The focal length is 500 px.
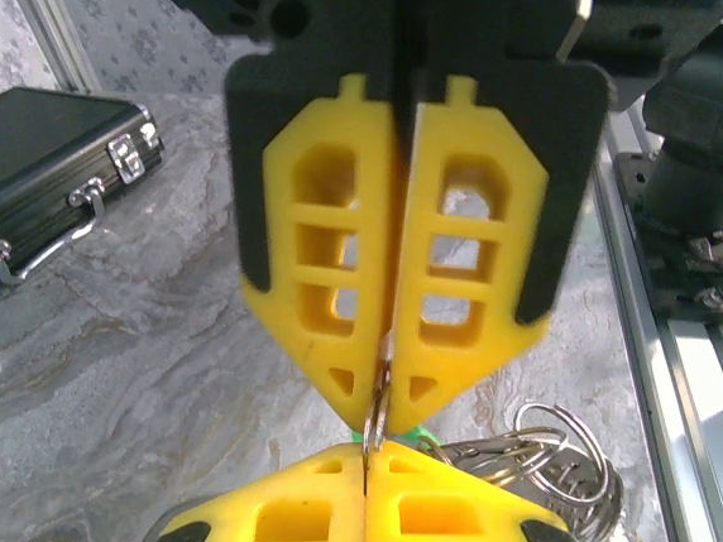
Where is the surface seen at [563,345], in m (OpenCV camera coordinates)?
(0.128, 0.047, 0.313)

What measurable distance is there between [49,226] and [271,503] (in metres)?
0.425

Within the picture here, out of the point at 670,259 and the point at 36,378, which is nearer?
the point at 36,378

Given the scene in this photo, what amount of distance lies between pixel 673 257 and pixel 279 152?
35.9 centimetres

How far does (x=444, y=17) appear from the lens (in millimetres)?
67

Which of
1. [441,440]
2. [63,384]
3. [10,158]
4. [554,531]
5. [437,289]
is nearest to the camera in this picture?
[554,531]

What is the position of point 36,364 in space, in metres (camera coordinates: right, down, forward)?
(-0.222, 0.064, 0.330)

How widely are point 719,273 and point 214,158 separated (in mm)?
455

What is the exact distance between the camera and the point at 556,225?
0.074 metres

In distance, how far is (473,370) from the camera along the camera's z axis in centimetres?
8.6

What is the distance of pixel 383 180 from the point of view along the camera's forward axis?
76 mm

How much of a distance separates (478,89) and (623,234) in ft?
1.210

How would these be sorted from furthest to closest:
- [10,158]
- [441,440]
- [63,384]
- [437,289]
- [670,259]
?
[10,158], [670,259], [63,384], [441,440], [437,289]

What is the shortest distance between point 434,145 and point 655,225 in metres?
0.365

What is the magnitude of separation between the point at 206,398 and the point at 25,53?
0.670 metres

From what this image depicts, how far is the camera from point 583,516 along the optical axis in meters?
0.211

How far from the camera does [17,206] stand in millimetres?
381

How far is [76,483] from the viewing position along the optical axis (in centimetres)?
26.6

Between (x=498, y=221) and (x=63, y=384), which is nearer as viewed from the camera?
(x=498, y=221)

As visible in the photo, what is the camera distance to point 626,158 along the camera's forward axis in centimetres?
45.1

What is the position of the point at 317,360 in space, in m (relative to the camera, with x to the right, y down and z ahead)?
(-0.008, 0.016, 0.090)

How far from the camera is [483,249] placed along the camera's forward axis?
3.28 inches

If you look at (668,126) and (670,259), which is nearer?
(668,126)
